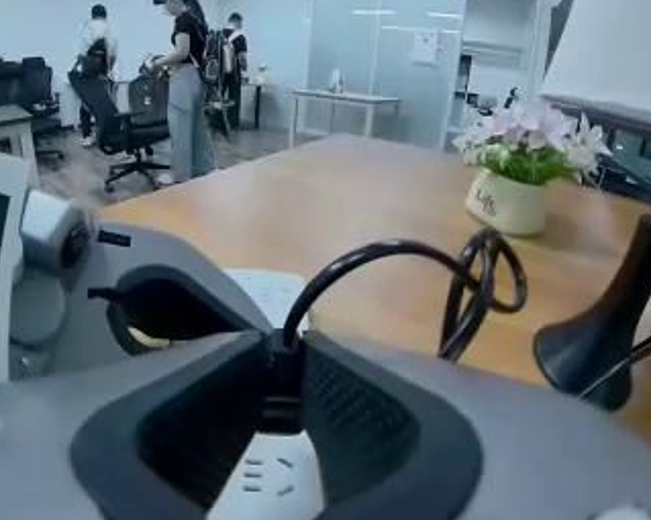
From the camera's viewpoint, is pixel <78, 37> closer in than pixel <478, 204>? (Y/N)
N
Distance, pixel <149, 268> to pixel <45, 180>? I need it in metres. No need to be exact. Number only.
3.12
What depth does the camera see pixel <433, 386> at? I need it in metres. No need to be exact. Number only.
0.08
